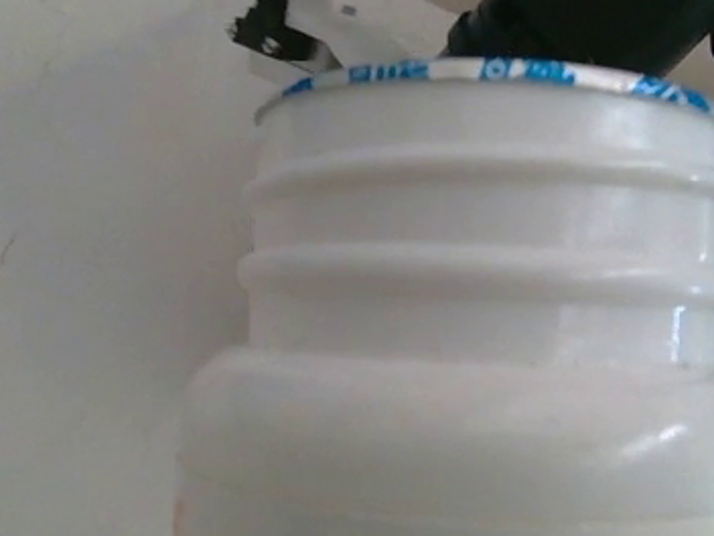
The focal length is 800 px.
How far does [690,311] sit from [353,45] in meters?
0.245

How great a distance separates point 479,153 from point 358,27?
247mm

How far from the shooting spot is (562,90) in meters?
0.055

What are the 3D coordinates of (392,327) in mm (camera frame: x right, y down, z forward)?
(3, 4, 55)

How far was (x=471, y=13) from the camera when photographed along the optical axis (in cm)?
24.3

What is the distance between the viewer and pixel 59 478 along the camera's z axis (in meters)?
0.313

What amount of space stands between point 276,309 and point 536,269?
0.79 inches

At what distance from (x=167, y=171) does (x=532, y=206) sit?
418 millimetres

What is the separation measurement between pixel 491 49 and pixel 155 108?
1.003ft

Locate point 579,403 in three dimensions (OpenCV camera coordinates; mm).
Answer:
(15, 9, 51)

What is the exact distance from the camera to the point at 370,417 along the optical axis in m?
0.052

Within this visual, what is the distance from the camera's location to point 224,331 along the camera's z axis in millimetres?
378

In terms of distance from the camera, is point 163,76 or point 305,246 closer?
point 305,246

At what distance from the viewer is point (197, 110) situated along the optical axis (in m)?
0.499

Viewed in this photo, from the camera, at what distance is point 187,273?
15.77 inches

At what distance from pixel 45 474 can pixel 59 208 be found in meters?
0.153

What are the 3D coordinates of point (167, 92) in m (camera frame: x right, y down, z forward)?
(-0.114, -0.107, 0.507)

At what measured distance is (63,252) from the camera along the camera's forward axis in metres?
0.396

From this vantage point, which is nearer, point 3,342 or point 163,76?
point 3,342

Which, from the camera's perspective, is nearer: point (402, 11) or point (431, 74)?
point (431, 74)

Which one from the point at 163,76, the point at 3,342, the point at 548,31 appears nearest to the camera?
the point at 548,31

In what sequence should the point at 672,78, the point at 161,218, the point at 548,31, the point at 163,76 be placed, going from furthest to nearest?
the point at 672,78
the point at 163,76
the point at 161,218
the point at 548,31

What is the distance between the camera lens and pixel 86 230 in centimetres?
41.0
